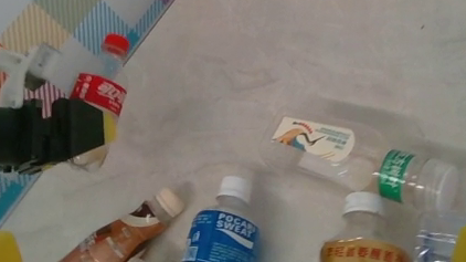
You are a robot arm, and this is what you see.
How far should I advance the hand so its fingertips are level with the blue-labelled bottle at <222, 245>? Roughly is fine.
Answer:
8 in along the approach axis.
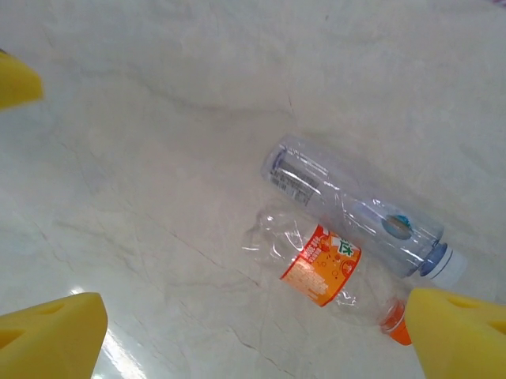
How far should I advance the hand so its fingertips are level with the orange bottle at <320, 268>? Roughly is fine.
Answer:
5 in along the approach axis.
